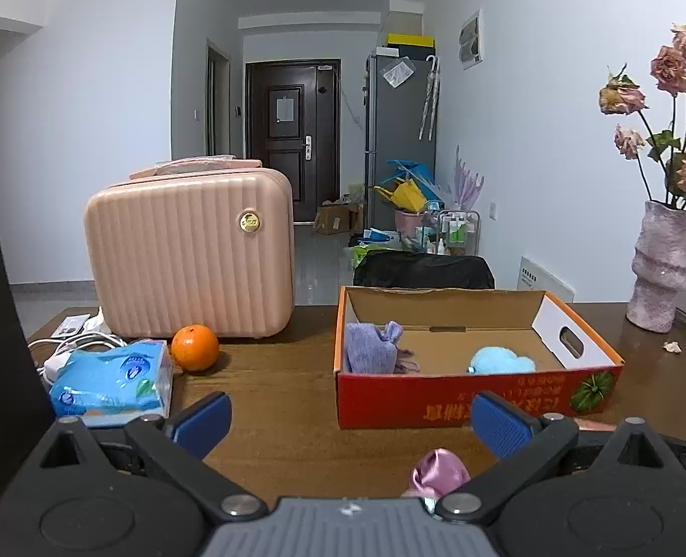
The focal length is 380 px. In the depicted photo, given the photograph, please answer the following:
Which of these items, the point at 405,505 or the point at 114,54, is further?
the point at 114,54

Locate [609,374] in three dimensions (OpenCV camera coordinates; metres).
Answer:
(0.298, 0.103, 0.336)

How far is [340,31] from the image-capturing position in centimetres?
402.6

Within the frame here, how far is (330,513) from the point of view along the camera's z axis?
55 millimetres

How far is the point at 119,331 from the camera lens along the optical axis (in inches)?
20.01

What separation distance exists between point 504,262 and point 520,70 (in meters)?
0.95

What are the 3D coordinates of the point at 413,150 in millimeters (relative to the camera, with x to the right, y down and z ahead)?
(572, -1058, 2956)

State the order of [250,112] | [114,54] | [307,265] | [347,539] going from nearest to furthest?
[347,539], [114,54], [307,265], [250,112]

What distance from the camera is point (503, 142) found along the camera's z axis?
170.4cm

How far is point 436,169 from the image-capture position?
2.94 meters

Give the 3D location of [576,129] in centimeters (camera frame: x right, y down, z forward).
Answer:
(82.1, -54.8, 108.5)

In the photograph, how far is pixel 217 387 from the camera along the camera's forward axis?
0.43 metres

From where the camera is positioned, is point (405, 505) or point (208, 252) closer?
point (405, 505)

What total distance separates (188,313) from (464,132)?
88.77 inches

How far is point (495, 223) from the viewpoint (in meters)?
1.86

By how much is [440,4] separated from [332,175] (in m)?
2.68

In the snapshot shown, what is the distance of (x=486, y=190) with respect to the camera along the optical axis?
196.8 centimetres

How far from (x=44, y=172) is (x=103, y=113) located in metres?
0.77

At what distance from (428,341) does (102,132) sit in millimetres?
2901

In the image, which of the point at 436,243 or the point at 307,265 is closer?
the point at 436,243

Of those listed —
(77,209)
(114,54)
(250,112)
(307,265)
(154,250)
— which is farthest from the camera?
(250,112)

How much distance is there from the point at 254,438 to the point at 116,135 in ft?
9.31

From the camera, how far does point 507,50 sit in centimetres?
150.1
